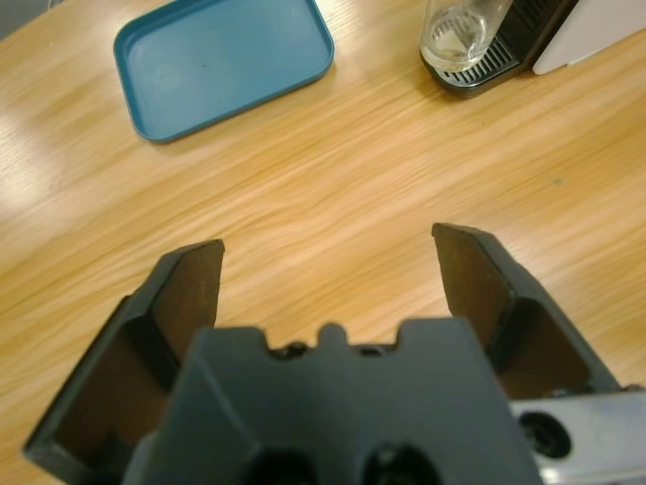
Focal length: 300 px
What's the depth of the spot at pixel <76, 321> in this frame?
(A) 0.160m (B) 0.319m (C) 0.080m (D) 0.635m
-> (B)
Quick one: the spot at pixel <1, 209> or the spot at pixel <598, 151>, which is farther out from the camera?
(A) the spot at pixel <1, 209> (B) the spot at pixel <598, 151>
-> (A)
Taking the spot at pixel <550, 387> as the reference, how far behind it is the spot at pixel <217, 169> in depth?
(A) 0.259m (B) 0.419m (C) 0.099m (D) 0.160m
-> (A)
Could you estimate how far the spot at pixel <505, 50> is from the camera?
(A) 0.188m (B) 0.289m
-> (B)
